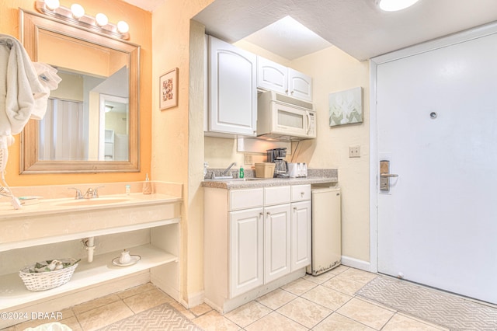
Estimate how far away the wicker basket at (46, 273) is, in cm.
150.9
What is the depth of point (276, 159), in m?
2.912
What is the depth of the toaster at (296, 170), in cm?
282.9
